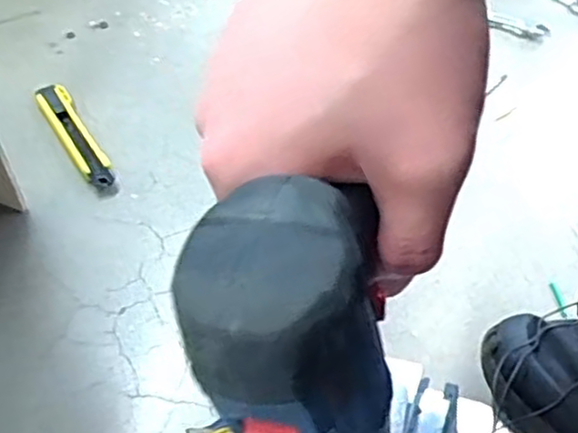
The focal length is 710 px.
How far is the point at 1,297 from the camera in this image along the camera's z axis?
1.892 ft

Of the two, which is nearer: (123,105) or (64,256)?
(64,256)

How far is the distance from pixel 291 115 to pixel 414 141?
0.035 m

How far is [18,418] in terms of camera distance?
508 mm

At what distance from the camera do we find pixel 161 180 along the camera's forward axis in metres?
0.653

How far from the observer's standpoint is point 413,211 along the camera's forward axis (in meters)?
0.208

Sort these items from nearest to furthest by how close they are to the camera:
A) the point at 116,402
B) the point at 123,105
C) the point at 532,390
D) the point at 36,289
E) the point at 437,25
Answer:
the point at 437,25
the point at 532,390
the point at 116,402
the point at 36,289
the point at 123,105

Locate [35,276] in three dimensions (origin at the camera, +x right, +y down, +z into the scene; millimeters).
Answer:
(-212, 51, 591)

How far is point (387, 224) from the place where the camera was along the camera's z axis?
21.9cm

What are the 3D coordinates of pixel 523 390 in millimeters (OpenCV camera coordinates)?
(147, 109, 446)

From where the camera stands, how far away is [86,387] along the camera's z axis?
524 mm

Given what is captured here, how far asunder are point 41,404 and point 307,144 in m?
0.400

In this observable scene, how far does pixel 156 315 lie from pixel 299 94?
40.0cm

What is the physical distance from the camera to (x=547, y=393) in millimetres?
442

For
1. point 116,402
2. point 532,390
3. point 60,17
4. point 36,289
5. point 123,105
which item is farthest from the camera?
point 60,17

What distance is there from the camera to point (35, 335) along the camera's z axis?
55.5 cm

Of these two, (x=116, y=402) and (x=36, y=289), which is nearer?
(x=116, y=402)

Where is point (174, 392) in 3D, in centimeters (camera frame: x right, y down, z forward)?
(-8.4, 12.9, 51.8)

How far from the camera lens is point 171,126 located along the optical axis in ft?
2.301

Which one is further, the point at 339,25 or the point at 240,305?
the point at 339,25

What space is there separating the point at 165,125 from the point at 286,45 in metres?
0.524

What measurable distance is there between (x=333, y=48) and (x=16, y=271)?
1.572 ft
